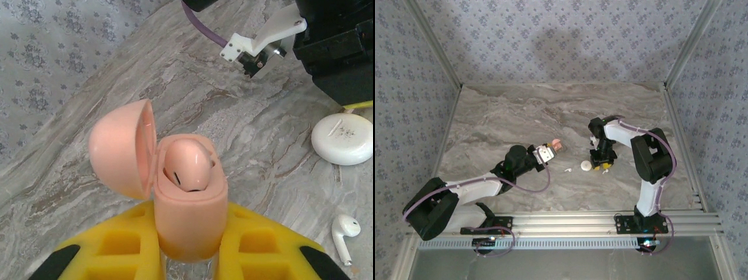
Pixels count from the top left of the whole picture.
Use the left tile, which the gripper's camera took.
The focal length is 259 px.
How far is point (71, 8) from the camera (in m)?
0.55
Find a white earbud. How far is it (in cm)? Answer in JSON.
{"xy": [345, 230], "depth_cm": 17.9}
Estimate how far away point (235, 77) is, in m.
0.35
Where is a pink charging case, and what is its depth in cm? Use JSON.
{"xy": [188, 217], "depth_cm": 6.2}
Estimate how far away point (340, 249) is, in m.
0.18
